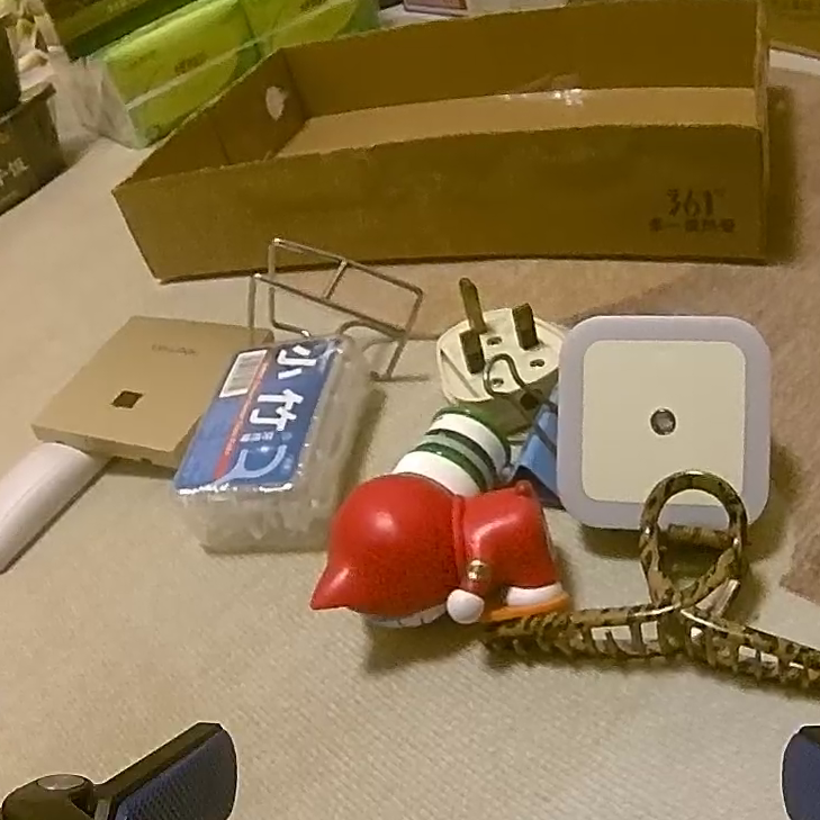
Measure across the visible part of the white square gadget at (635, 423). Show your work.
True size ≈ 6.4 cm
Edge pixels: (558, 423), (769, 423)
Size in the image = 769 - 558 = 211 px
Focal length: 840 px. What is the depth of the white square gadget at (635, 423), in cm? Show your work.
Depth = focal length · true size / size in the image = 840 · 6.4 / 211 = 25.5 cm
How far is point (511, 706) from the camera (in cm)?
23.8
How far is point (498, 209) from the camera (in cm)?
35.9
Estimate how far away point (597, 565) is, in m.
0.263
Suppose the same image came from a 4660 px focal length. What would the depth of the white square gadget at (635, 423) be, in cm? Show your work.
Depth = focal length · true size / size in the image = 4660 · 6.4 / 211 = 141.3 cm
